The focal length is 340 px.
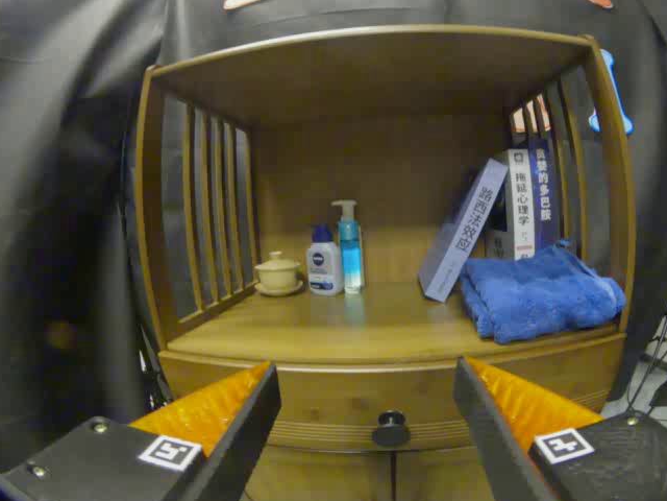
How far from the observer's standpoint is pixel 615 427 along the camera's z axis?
0.187 ft

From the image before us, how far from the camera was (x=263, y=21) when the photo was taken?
697mm

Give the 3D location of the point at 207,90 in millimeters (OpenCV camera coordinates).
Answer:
(-194, -268, 432)

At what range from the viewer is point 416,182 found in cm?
64.6

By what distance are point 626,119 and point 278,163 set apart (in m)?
0.87

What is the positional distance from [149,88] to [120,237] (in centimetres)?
50.4

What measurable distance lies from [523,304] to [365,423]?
0.23 meters

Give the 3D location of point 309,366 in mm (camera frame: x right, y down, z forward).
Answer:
(-29, 144, 351)

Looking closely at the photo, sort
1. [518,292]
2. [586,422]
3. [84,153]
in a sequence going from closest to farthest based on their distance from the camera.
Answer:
[586,422]
[518,292]
[84,153]

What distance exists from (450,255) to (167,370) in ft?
1.46

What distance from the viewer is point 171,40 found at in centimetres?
73.1

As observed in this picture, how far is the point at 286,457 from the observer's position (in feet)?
1.20

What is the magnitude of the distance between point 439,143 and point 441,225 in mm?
191

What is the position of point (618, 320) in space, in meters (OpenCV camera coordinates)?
(0.325, 0.100, 0.285)

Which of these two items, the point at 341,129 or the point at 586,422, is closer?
the point at 586,422

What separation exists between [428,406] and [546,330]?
161mm

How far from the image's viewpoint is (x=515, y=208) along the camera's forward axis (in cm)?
45.4

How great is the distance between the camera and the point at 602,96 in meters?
0.27

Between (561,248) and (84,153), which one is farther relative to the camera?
(84,153)

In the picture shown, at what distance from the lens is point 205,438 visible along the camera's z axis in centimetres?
8.4

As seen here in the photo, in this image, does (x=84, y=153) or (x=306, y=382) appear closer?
(x=306, y=382)

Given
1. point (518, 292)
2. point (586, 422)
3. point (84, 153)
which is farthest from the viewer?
point (84, 153)

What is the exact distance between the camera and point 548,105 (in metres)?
0.42
